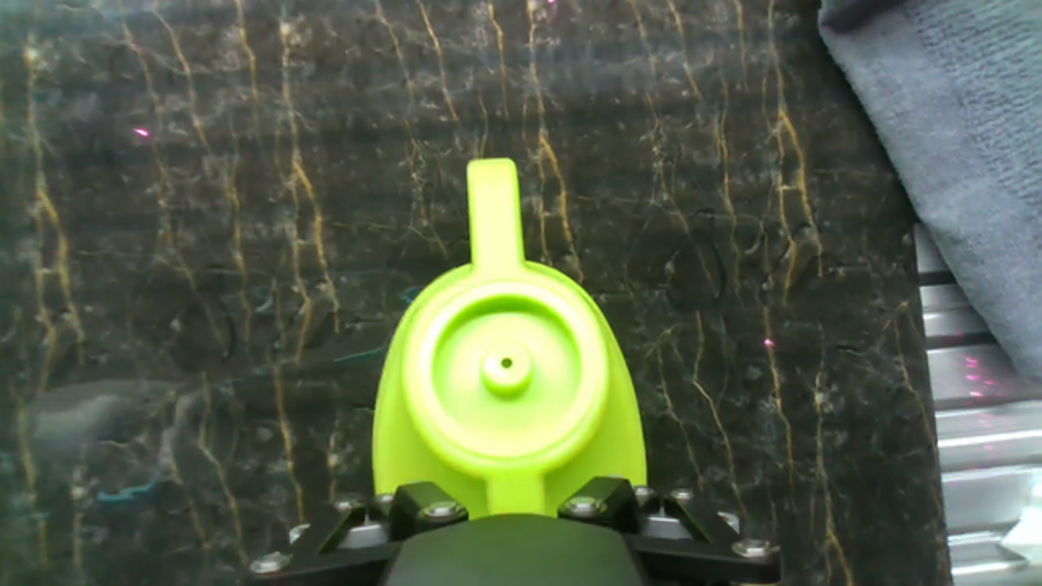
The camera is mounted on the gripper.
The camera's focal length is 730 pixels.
Does the round lid measure less than 20 cm from side to side? (Y/N)
Y
Compute the depth of the grey cloth at [938, 57] in camera coordinates.
44.7 cm
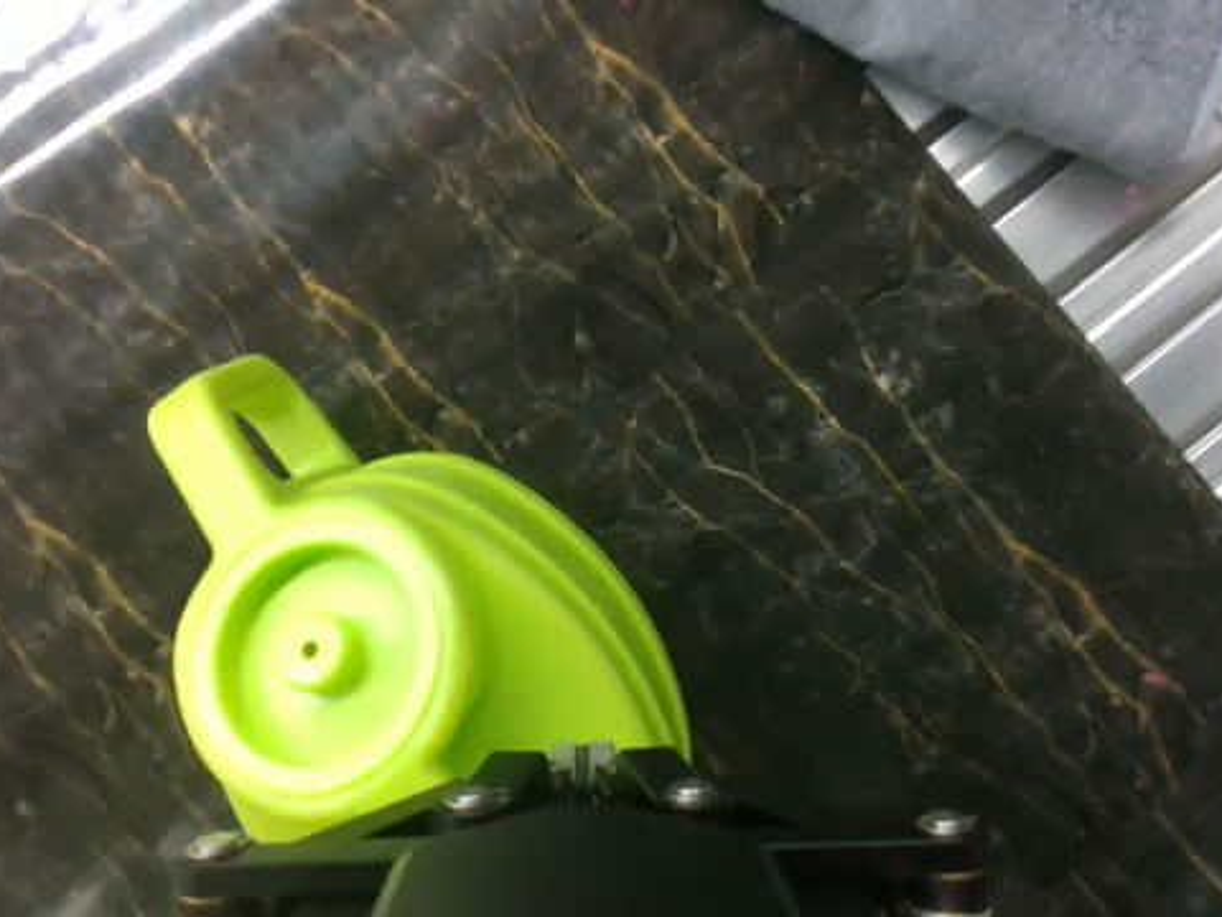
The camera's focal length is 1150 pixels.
Compute the depth of the grey cloth in camera coordinates.
43.2 cm
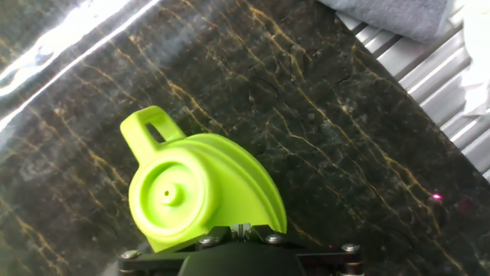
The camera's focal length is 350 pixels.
Compute the depth of the grey cloth in camera coordinates.
41.5 cm
